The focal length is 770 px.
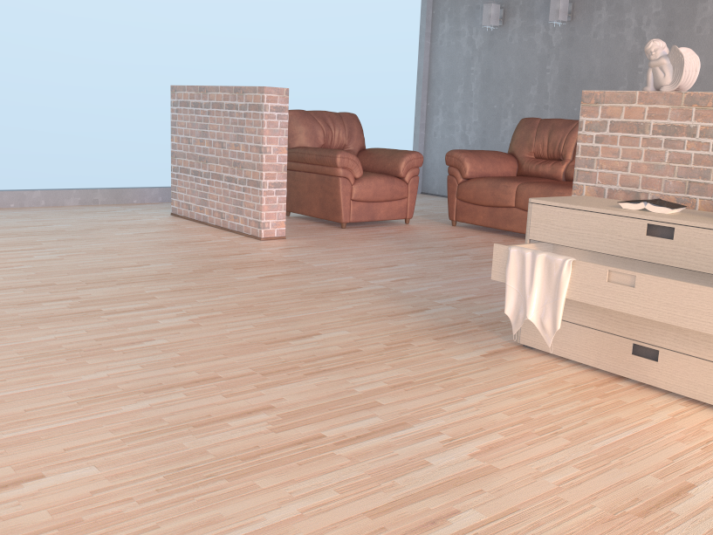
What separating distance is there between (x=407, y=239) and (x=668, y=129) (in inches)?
116

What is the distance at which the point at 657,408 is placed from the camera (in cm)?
252

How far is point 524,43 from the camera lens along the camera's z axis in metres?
8.04

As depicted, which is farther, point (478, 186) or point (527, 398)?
point (478, 186)

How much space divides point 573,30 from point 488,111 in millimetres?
1312

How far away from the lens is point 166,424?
2.25 m

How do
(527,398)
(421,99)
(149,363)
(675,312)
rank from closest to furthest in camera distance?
(675,312) → (527,398) → (149,363) → (421,99)

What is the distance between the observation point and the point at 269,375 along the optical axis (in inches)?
106

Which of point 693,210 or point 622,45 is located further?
point 622,45

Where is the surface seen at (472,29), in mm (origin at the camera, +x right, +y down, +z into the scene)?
(1290, -2645, 8571)

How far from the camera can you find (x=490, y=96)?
333 inches

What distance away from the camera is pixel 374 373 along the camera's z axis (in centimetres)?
276

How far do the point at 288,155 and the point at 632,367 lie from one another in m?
4.30

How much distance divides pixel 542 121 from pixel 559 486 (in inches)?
210

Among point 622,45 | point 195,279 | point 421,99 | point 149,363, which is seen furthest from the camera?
point 421,99

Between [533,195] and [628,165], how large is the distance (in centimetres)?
275

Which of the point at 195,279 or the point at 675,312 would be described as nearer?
the point at 675,312

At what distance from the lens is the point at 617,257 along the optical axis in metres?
2.91

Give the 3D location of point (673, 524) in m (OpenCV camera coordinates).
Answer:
(0.74, 0.60, 1.78)

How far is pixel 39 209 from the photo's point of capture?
650cm

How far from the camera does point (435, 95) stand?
911cm

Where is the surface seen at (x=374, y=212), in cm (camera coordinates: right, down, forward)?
(15, -45, 638)

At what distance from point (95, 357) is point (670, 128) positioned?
7.75ft
